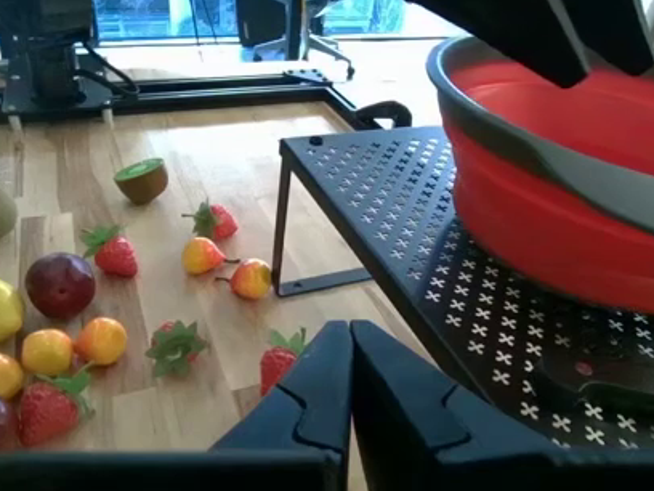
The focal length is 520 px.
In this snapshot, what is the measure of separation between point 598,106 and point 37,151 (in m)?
0.555

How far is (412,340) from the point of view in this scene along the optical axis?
401mm

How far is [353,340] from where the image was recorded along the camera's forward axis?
9.4cm

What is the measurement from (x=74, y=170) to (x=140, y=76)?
271 millimetres

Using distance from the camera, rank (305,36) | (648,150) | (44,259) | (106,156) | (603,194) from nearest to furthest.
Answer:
(603,194), (648,150), (44,259), (106,156), (305,36)

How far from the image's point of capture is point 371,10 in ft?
12.114

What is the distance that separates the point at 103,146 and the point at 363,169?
1.311 feet

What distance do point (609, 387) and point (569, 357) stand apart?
1.6cm

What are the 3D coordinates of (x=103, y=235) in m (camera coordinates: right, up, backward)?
(-0.185, 0.009, -0.422)

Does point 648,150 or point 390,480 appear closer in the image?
point 390,480

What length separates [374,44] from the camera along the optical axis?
3753 mm

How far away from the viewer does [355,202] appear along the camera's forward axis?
29.4 cm

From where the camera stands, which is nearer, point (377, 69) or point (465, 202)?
point (465, 202)

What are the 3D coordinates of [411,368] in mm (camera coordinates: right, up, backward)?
(13, -19, -81)

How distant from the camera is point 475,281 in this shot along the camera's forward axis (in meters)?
0.247

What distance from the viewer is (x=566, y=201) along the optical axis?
19.4 cm

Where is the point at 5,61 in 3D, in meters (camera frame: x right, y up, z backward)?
(-0.463, 0.264, -0.728)

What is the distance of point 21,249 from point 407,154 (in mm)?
333

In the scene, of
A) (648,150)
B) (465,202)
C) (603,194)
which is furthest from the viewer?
(648,150)

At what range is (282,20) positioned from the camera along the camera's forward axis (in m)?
3.231

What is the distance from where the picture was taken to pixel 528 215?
21.4cm

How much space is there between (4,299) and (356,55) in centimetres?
356.7

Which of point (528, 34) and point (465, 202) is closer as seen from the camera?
point (528, 34)
